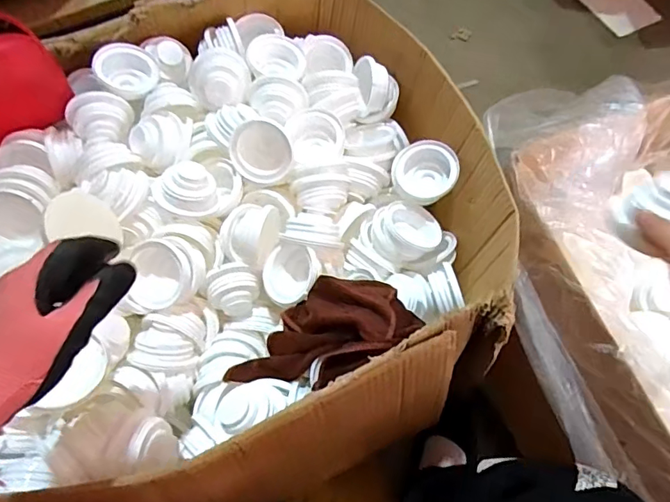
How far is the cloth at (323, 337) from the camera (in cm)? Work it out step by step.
Edges: (242, 383), (383, 282)
Actual size ≈ 17.6 cm
Apparent size = sqrt((383 - 242)^2 + (383 - 282)^2) = 173 px
Focal length ≈ 490 px
Depth = focal length * actual size / apparent size = 490 * 17.6 / 173 = 49.8 cm
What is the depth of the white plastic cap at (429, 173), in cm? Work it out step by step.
Edges: (390, 173), (459, 172)
Actual size ≈ 8.6 cm
Apparent size = sqrt((459 - 390)^2 + (173 - 172)^2) = 69 px
Depth = focal length * actual size / apparent size = 490 * 8.6 / 69 = 61.1 cm
